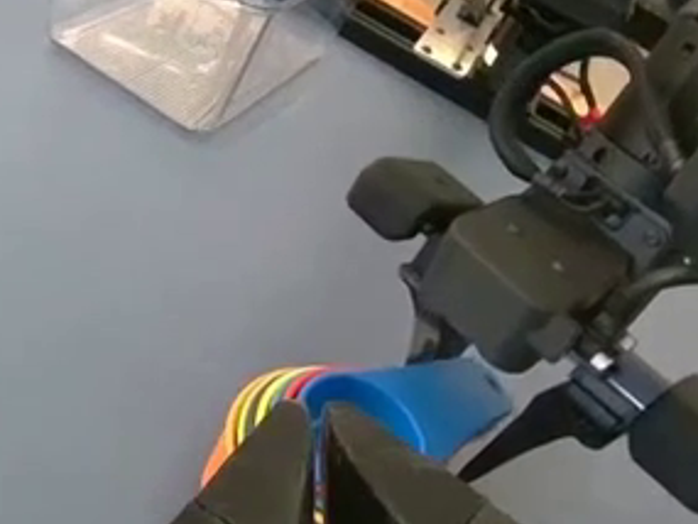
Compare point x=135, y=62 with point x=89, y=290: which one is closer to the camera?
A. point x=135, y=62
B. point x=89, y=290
B. point x=89, y=290
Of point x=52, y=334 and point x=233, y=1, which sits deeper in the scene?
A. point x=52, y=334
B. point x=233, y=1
B. point x=233, y=1
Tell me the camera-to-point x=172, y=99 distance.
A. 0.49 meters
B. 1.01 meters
A. 0.49 meters
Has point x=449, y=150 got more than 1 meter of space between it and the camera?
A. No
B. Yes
A. No
